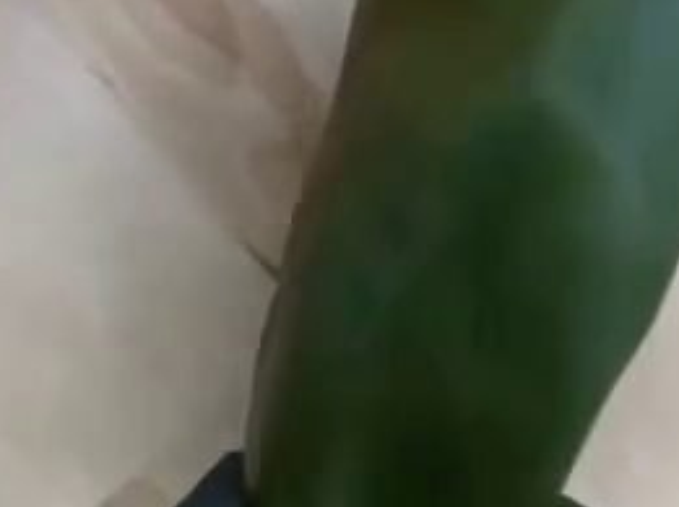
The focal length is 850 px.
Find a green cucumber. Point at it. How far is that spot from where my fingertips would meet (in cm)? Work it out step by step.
Where the fingertips would meet: at (378, 498), depth ~ 10.9 cm
Green cucumber: at (498, 331), depth ~ 7.3 cm
Ahead = object depth - fingertip depth = 7.3 - 10.9 = -3.6 cm
Right of the fingertips ~ 0.7 cm
Down from the fingertips ~ -2.0 cm
Straight-line distance = sqrt(ahead**2 + right**2 + down**2) = sqrt((-3.6)**2 + 0.7**2 + (-2.0)**2) = 4.2 cm
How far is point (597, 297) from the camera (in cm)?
7.2
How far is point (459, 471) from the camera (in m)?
0.077
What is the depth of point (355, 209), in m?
0.075
